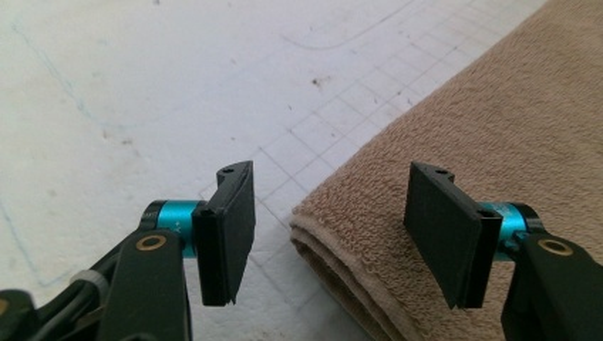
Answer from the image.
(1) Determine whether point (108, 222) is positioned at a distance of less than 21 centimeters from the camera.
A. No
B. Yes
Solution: B
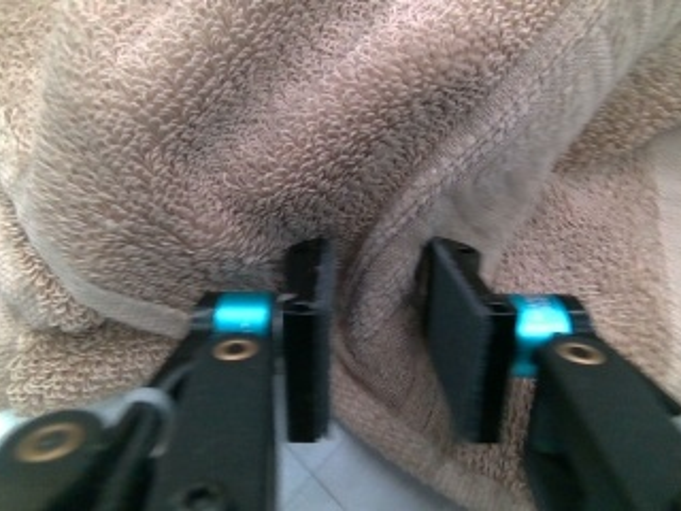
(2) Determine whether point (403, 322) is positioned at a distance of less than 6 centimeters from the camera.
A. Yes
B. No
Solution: B
